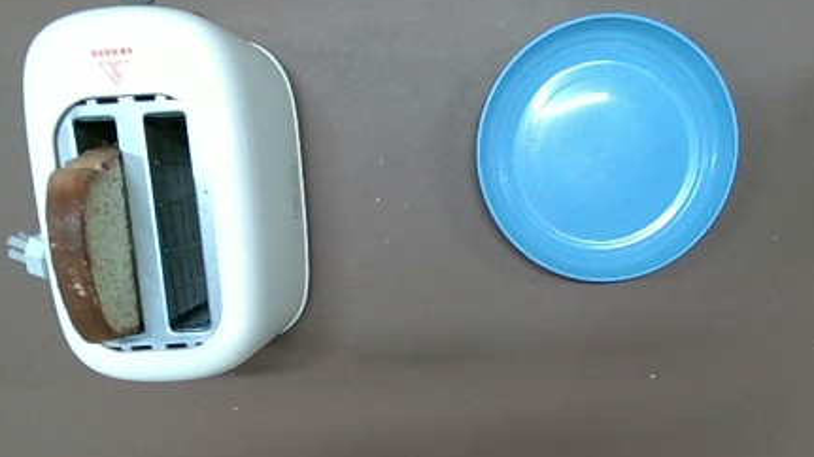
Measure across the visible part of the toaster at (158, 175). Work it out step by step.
True size ~ 21.5 cm
Edge pixels: (158, 6), (158, 378)
Size in the image = 378 - 6 = 372 px
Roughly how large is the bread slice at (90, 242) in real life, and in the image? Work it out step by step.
True size ~ 10.3 cm
Edge pixels: (79, 155), (103, 341)
Size in the image = sqrt((103 - 79)**2 + (341 - 155)**2) = 188 px
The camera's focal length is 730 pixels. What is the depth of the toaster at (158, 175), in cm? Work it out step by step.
Distance = focal length * true size / size in the image = 730 * 21.5 / 372 = 42.2 cm
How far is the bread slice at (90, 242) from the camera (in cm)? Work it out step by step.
Distance = focal length * true size / size in the image = 730 * 10.3 / 188 = 40.0 cm
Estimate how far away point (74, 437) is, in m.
0.629
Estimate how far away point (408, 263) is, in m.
0.594
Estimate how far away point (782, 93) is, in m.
0.562
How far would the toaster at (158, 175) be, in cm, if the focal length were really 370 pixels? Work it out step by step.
Distance = focal length * true size / size in the image = 370 * 21.5 / 372 = 21.4 cm
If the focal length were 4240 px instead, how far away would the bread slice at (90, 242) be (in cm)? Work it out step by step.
Distance = focal length * true size / size in the image = 4240 * 10.3 / 188 = 232.3 cm
